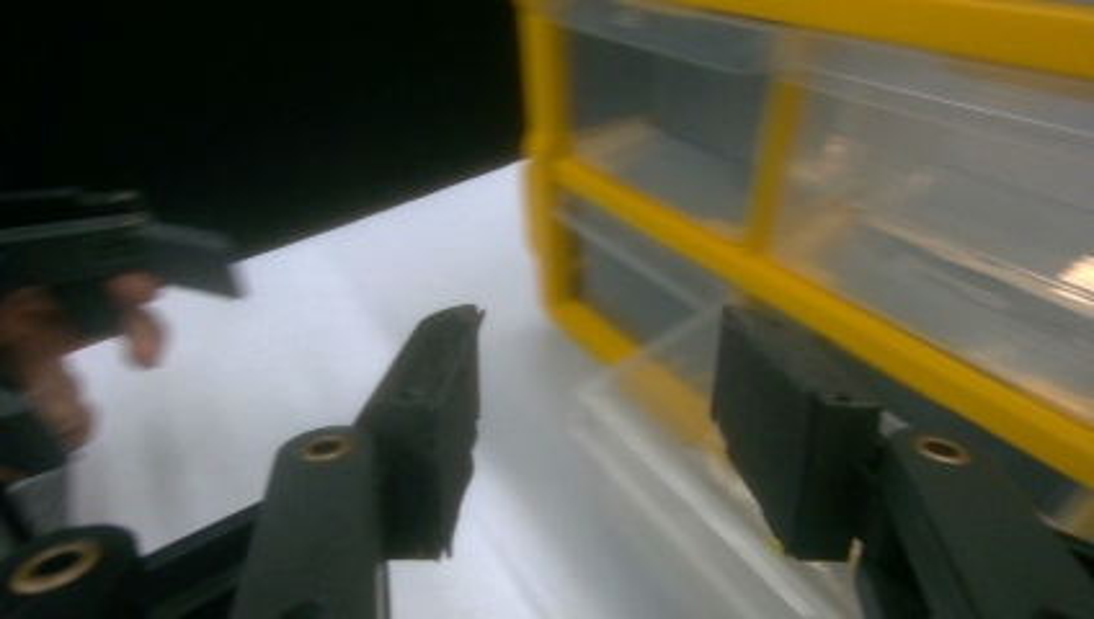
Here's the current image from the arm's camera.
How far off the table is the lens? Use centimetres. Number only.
24.9
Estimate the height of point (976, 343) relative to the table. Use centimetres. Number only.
12.7
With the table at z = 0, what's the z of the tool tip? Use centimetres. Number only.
16.9
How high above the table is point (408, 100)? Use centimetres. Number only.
8.1
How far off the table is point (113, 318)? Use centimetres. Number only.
11.5
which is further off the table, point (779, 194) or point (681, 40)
point (681, 40)
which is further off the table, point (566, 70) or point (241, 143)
point (566, 70)
